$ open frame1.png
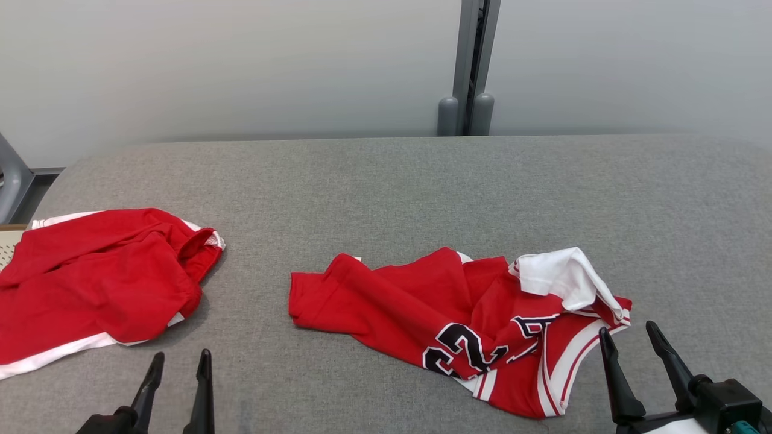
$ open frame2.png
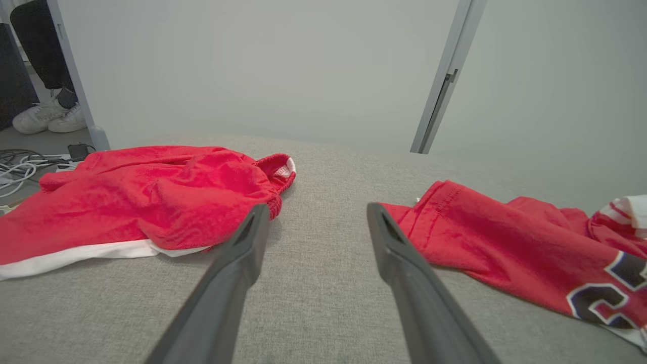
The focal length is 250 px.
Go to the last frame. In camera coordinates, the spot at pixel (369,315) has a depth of 17.6 centimetres.
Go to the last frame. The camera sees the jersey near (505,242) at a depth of 20.7 centimetres.
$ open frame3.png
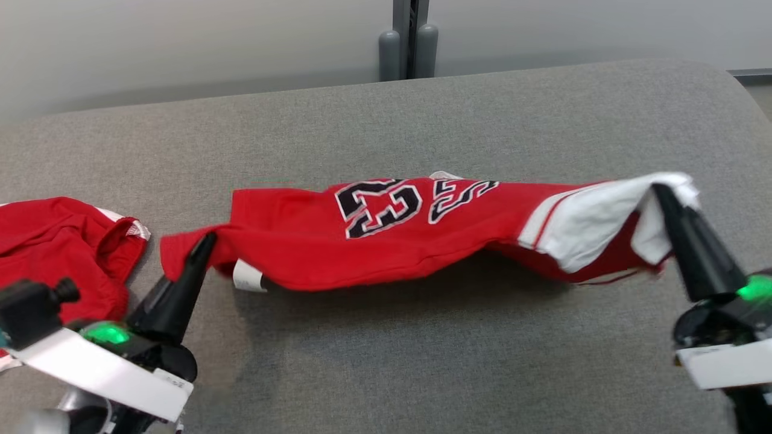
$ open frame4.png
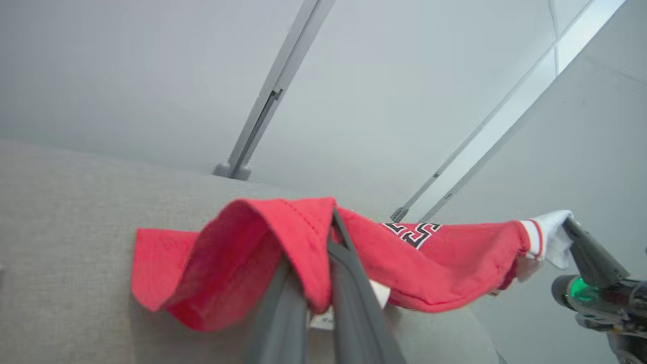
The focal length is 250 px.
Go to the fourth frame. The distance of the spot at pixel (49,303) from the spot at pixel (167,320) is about 8.5 centimetres.
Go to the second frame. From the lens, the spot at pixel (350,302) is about 18.2 centimetres away.
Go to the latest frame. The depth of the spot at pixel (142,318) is 20.3 centimetres.
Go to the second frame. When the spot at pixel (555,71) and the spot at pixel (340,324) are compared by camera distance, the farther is the spot at pixel (555,71).
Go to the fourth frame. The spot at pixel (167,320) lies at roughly 21.3 centimetres from the camera.
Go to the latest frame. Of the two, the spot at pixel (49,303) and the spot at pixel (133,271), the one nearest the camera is the spot at pixel (49,303).
